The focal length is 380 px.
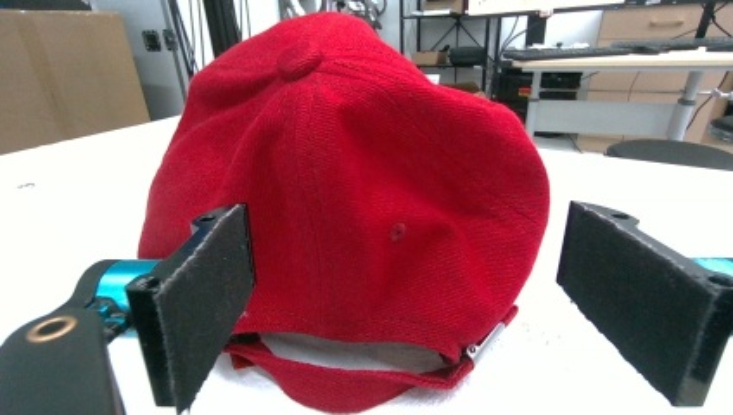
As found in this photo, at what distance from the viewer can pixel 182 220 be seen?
0.142 metres

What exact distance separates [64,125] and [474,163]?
2.109 meters

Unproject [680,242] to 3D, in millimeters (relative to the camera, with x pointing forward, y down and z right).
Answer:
(237, 23, 199)

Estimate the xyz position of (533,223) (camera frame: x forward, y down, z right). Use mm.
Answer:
(148, 7, 66)

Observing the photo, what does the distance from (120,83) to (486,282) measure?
218.9 cm

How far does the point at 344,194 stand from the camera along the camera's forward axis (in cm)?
12.2

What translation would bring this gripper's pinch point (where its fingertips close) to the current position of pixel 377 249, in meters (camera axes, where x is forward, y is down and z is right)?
(0.019, 0.008, -0.005)

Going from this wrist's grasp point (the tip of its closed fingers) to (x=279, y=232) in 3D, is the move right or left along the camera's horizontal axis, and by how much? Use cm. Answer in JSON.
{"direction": "left", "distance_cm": 3.8}

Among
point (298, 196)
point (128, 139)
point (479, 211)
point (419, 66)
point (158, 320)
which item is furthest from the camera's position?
point (419, 66)

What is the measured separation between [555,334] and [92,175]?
1.501 ft

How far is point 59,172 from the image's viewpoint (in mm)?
421

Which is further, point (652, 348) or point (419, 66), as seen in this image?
point (419, 66)

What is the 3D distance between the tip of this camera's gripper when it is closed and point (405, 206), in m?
0.024

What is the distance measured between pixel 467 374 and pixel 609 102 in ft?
6.287

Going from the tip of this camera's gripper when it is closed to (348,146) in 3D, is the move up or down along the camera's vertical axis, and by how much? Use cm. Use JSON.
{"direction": "up", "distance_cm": 2.6}

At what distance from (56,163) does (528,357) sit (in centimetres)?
54.6

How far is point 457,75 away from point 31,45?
261.6 centimetres

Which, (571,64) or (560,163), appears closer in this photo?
(560,163)

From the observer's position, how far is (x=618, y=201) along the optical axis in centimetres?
29.5

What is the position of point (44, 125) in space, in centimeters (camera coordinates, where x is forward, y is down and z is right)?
(161.9, -35.4, -140.0)

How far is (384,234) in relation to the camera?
0.435ft

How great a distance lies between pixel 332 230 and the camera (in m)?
0.126

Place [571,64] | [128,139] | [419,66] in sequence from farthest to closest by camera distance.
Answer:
[419,66], [571,64], [128,139]

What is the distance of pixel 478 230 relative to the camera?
5.70 inches

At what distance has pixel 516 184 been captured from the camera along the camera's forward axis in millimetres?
142

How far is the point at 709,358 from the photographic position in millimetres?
63

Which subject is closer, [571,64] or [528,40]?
[571,64]
